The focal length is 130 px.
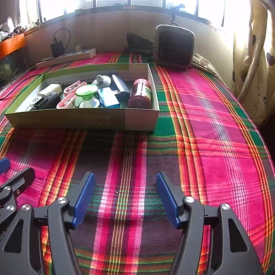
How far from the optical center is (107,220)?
9.4 cm

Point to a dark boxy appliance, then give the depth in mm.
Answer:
[175,49], 289 mm

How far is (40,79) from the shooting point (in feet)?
0.692

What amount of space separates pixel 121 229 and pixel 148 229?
0.023 metres

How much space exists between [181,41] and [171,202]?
1.217 feet

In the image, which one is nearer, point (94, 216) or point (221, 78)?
point (94, 216)

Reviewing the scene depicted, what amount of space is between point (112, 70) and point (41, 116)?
163mm

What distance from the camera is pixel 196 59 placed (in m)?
0.375

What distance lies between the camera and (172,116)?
185 mm

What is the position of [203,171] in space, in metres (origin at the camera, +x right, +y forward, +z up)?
(0.076, 0.131, -0.037)

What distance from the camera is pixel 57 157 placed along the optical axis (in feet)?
0.427

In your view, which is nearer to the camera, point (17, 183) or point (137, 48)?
point (17, 183)

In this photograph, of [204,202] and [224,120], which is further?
[224,120]

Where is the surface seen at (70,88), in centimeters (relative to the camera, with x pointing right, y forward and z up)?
(-11.5, 19.4, 8.7)

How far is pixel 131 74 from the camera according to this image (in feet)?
0.788

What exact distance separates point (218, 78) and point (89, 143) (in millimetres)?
453

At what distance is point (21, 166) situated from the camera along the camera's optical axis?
11.4 cm

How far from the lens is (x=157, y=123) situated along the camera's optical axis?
0.175 m
